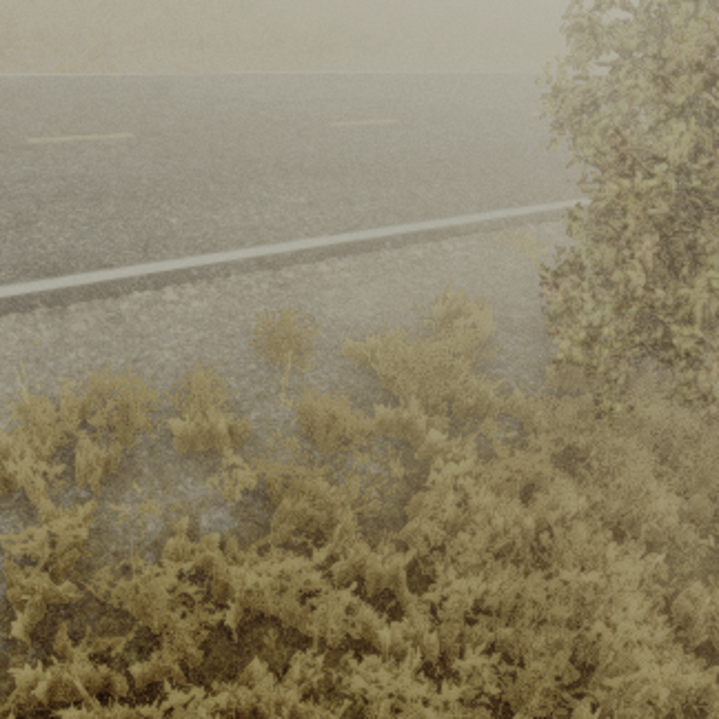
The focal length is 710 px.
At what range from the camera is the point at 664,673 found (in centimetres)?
408

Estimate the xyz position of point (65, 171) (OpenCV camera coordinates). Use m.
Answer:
(-3.72, -2.30, 9.16)

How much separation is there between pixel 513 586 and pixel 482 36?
22.7m

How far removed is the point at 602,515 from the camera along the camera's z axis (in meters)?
5.92

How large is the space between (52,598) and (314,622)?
5.37 ft

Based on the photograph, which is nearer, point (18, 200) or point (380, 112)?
point (18, 200)

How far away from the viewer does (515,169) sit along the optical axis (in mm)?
12437

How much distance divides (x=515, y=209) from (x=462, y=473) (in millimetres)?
6458

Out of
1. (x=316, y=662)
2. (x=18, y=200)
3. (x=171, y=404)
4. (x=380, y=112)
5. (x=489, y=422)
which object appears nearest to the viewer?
(x=316, y=662)

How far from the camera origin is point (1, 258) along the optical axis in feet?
23.7

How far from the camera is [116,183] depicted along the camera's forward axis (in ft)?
30.1

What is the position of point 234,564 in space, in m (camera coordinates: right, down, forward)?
(-0.84, 1.38, 4.57)

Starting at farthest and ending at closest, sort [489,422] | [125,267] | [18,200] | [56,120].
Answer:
[56,120] → [18,200] → [125,267] → [489,422]

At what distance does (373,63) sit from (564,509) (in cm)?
1562

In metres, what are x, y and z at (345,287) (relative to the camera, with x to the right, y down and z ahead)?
(-0.19, -0.78, 8.39)

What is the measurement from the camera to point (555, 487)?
572 cm

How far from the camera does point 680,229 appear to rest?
5.96m

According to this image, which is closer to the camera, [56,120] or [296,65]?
[56,120]

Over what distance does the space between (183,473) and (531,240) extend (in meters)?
6.65

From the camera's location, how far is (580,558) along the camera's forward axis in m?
5.26

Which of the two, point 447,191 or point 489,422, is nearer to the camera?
point 489,422

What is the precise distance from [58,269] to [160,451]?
2846 millimetres

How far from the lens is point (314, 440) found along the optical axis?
19.5 ft
